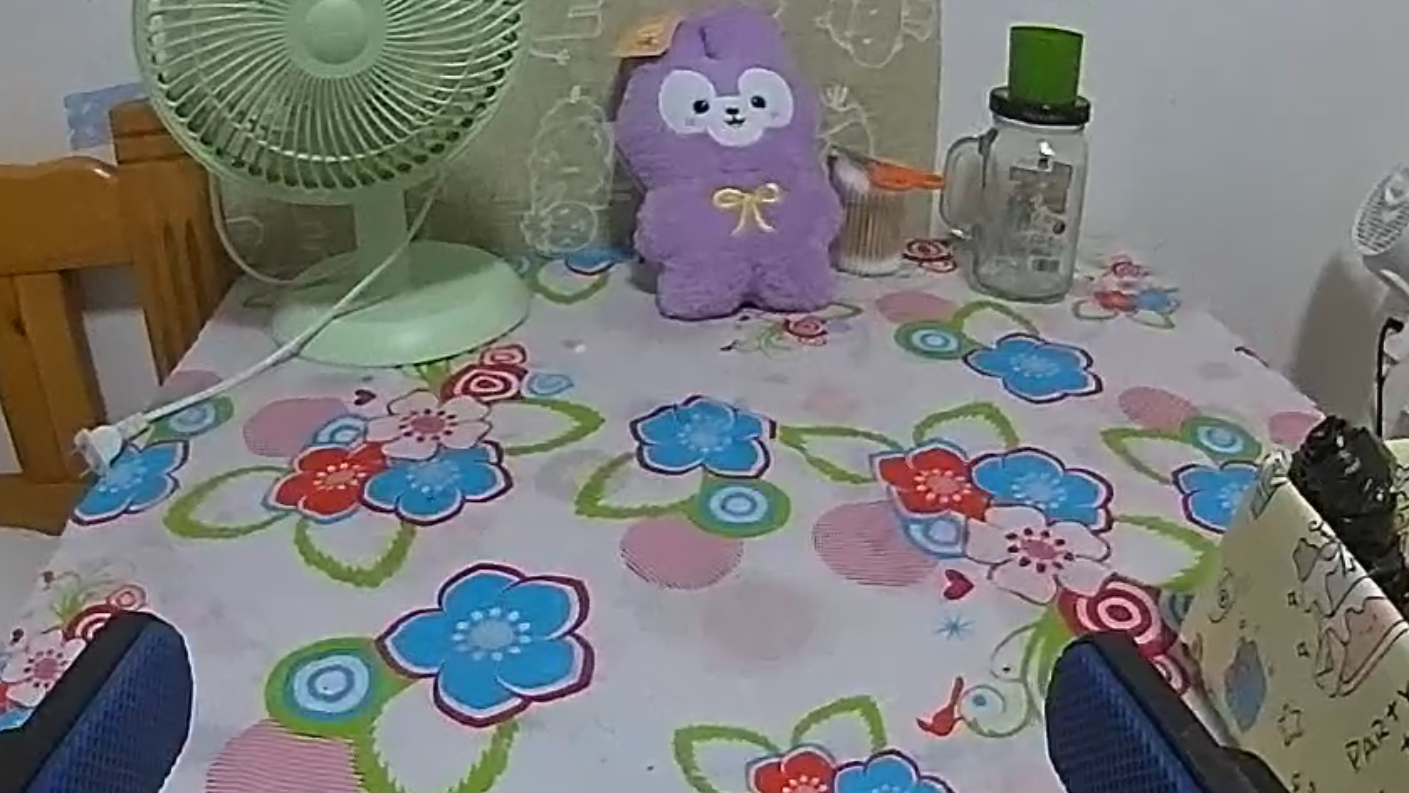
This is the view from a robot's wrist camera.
In image pixels, stepping by dx = x of the purple plush toy minus x of the green desk fan moves you which way, right or left? right
If the green lid and the purple plush toy swapped places, which one would move leftward in the picture, the purple plush toy or the green lid? the green lid
Interpolating halfway from the green lid toward the green desk fan, is the new point to the right or left of where you started? left
Left or right: which direction should I push the pale yellow cartoon-print box located at (1367, 708) to close its gap with the photo's centre line? left
